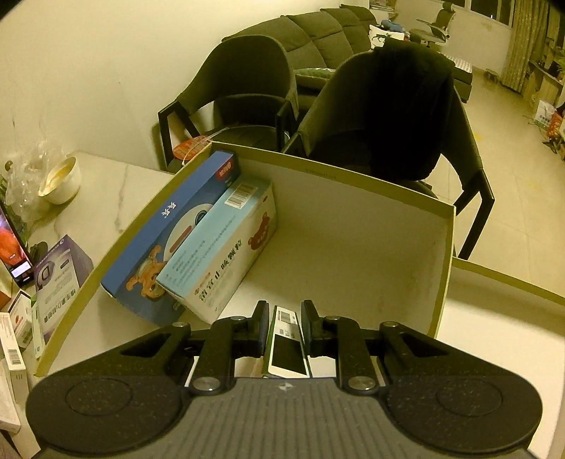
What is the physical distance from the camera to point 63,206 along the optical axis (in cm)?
41.3

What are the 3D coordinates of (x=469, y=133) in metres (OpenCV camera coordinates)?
(0.465, -0.286, 0.508)

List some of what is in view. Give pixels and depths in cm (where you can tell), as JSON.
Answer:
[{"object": "big cream box", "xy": [443, 268], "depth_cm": 16.5}, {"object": "pale blue carton", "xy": [226, 247], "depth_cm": 22.6}, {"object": "phone", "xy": [14, 247]}, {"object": "white bowl", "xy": [60, 180]}]

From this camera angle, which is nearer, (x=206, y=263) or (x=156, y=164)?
(x=206, y=263)

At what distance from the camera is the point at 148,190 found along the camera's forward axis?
0.39 meters

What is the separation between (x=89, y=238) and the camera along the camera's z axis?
1.135ft

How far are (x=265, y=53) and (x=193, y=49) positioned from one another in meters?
0.35

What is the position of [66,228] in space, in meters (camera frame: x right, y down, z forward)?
(-0.412, -0.034, 0.370)

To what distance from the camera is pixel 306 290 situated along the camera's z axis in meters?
0.27

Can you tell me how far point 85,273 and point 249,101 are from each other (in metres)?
0.95

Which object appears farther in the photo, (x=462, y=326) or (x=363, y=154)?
(x=363, y=154)

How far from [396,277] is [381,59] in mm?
562

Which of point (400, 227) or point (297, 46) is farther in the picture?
point (297, 46)

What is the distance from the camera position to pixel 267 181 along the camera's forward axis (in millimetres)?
257

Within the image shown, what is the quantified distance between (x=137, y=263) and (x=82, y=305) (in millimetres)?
60

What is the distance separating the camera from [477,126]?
66.73 inches

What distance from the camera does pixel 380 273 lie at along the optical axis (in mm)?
267

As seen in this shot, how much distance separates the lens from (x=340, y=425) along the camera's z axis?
0.04 m
